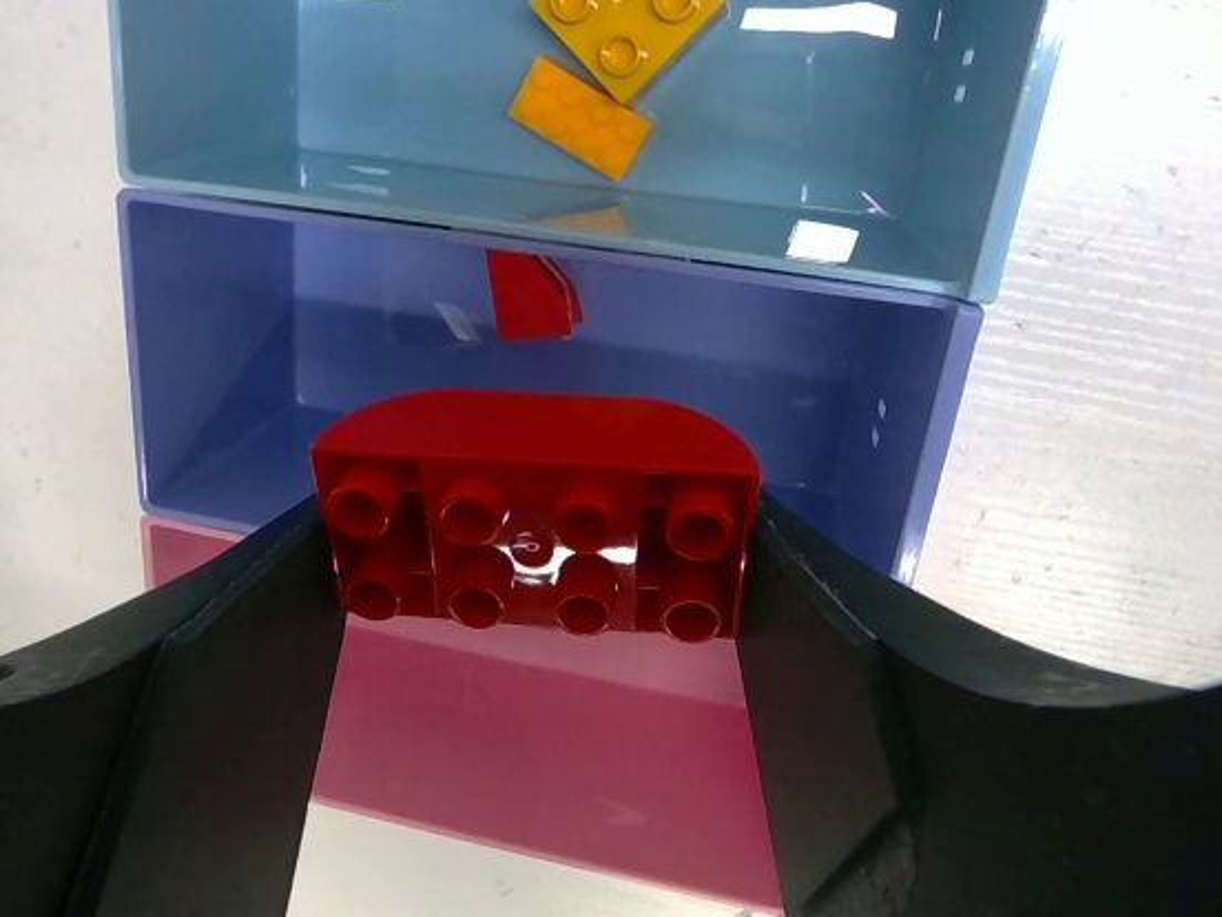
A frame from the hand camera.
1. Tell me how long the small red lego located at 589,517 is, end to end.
about 60 mm
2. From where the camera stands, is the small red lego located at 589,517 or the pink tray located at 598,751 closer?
the small red lego
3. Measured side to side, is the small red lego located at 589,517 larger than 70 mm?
no
